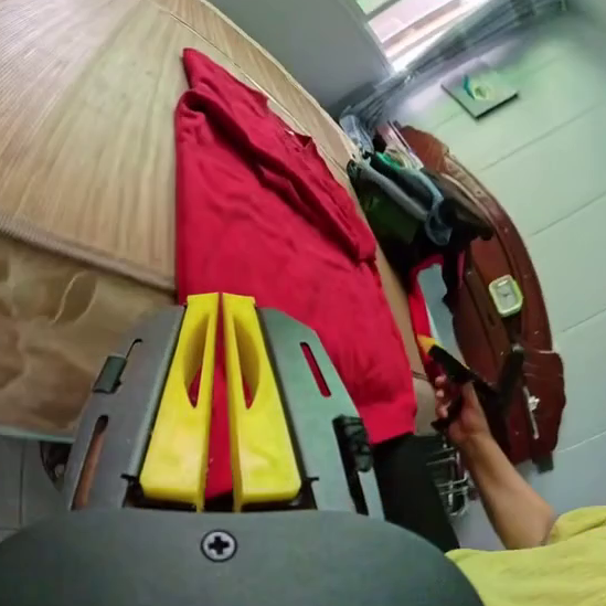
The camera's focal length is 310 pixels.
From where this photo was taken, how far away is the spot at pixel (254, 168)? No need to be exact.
0.5 m.
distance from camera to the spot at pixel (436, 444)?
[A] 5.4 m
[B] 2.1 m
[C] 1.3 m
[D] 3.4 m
[C] 1.3 m
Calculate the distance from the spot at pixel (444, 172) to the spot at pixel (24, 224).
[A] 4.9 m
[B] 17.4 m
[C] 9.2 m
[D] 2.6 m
[D] 2.6 m
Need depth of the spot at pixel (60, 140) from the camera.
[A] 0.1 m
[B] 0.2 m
[B] 0.2 m
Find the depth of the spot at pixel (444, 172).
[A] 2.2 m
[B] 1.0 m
[A] 2.2 m
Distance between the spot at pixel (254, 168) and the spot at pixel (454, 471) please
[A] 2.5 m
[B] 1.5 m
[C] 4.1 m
[B] 1.5 m
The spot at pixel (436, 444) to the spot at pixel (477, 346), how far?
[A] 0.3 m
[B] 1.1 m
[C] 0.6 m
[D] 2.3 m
[C] 0.6 m
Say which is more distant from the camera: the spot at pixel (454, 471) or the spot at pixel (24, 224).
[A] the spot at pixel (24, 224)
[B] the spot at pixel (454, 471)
[B] the spot at pixel (454, 471)
